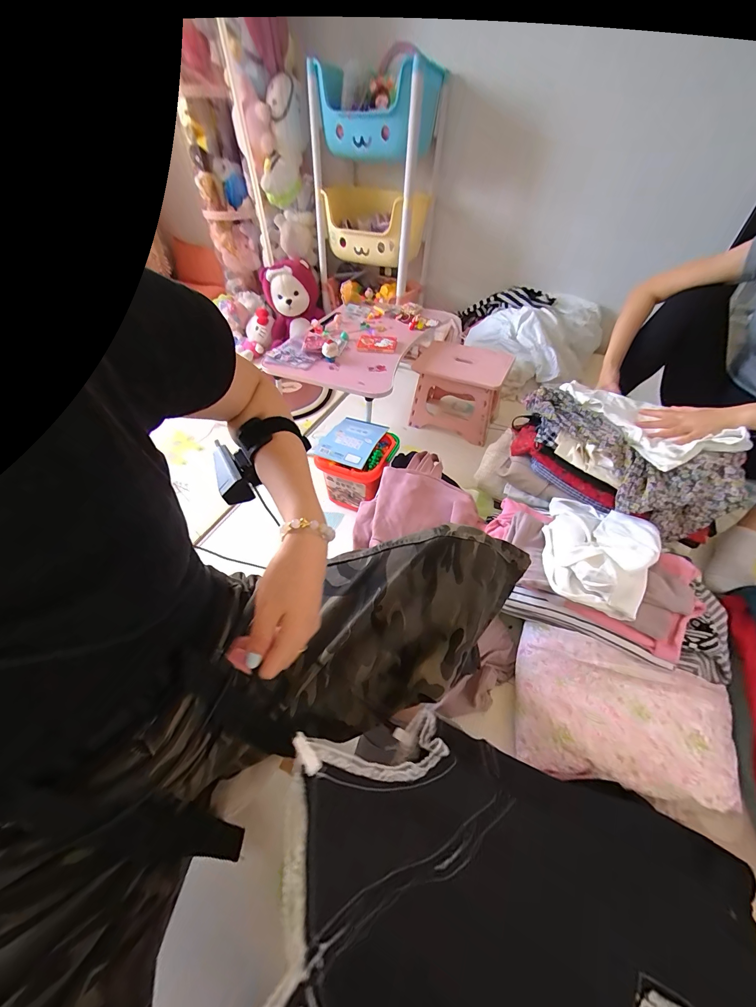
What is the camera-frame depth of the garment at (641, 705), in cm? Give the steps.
Opposite edges: (515, 694), (734, 745)
Real size across the view ≈ 36.3 cm
Size in the image = √((734 − 515)² + (745 − 694)²) = 225 px
Focal length ≈ 340 px
Depth = focal length × real size ÷ size in the image = 340 × 36.3 ÷ 225 = 54.9 cm
